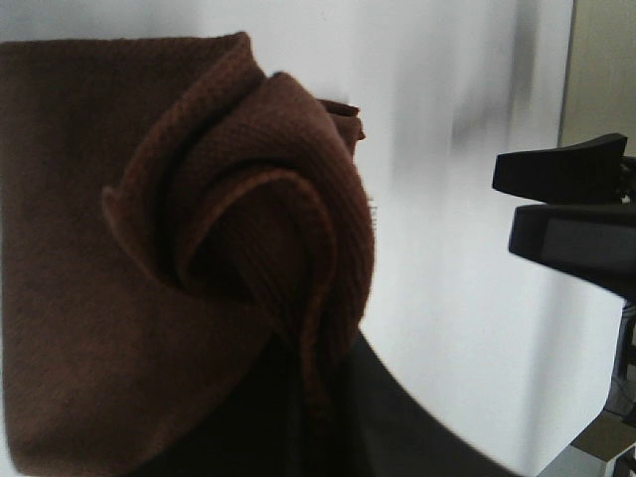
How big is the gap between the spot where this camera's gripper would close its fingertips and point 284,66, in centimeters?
15.9

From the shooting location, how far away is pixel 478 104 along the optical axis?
1.148 feet

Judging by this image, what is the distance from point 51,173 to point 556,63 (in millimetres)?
399

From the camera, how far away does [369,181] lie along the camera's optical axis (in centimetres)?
29.1

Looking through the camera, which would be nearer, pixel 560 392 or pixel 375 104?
pixel 375 104

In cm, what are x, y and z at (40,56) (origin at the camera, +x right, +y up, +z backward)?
(-8.5, 4.9, -15.2)

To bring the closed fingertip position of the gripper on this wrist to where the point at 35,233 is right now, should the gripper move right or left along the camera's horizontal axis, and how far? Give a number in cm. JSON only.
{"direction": "left", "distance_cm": 8.9}

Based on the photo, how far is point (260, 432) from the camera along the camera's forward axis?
2.71 inches

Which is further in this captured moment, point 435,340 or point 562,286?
point 562,286

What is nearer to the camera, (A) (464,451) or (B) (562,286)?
(A) (464,451)

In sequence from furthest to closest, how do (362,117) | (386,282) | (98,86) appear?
(386,282)
(362,117)
(98,86)

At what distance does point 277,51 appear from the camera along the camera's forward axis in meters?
0.236

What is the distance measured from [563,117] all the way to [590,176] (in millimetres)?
187

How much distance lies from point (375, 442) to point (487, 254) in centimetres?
35.3

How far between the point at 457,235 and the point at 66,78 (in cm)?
28.2

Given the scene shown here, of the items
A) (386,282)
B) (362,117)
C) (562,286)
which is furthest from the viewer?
(562,286)

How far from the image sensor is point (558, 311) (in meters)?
0.510

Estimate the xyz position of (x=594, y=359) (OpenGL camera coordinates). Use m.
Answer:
(0.343, -0.175, -0.609)

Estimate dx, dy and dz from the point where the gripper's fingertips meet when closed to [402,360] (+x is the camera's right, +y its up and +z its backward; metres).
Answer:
(0.061, -0.068, -0.223)

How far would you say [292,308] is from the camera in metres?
0.095

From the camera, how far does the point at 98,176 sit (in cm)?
15.9

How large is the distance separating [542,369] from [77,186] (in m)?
0.498

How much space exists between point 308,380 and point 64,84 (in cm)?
12.4

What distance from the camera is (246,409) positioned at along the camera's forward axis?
0.247ft

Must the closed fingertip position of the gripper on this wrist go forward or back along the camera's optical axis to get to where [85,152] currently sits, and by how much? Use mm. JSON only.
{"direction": "forward", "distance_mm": 37}

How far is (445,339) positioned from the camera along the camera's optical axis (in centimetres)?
37.6

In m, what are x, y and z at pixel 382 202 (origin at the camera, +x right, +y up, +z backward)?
(0.041, 0.009, -0.302)
